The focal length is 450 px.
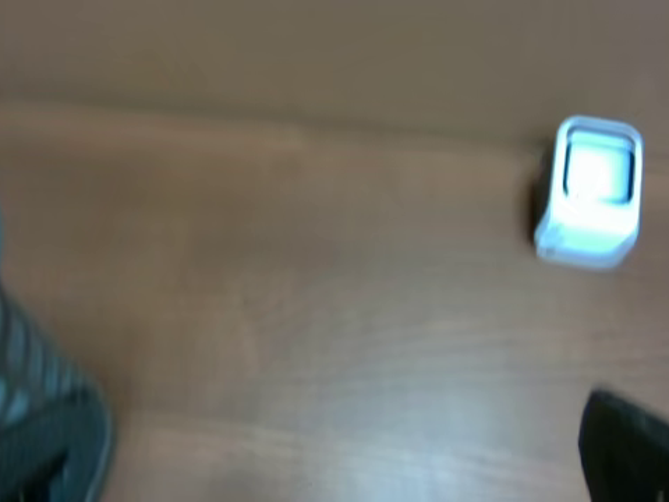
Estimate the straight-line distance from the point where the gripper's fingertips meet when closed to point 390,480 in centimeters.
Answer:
33.4

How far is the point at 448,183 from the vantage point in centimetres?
55.1

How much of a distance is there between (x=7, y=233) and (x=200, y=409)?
31.0 cm

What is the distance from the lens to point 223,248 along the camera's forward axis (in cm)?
49.9

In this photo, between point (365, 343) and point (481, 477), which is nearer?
point (481, 477)

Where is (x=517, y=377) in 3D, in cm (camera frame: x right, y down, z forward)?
(17.5, 12.1, 42.9)

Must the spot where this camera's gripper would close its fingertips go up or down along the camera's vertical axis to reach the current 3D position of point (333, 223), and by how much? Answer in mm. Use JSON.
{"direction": "up", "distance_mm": 65}

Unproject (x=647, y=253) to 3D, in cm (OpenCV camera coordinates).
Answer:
(35.2, 0.2, 50.3)

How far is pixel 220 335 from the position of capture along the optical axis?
0.45 meters

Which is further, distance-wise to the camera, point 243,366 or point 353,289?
point 353,289

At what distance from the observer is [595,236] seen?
46.7 centimetres

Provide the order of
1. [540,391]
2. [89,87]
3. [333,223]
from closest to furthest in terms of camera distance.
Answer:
[540,391] < [333,223] < [89,87]

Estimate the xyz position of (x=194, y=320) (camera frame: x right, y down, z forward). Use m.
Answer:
(-0.141, 0.070, 0.455)

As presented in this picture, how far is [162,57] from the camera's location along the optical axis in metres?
0.54

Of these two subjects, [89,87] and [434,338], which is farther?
[89,87]

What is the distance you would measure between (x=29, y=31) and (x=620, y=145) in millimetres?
680

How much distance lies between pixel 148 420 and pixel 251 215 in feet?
0.78

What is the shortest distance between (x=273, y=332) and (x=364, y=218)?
0.552ft

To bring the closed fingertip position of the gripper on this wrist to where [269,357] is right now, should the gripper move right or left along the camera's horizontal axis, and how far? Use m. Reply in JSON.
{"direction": "left", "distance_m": 0.062}

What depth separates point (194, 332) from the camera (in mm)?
449

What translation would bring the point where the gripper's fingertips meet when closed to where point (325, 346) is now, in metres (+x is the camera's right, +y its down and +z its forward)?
(-0.008, 0.059, 0.348)

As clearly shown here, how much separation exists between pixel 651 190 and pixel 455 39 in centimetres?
30.9

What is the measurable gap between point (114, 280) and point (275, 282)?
0.17m

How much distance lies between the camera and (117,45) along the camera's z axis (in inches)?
21.03

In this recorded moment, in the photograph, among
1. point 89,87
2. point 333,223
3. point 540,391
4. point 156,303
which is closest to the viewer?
point 540,391

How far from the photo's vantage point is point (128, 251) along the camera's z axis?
0.49 m

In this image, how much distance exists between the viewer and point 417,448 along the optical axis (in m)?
0.40
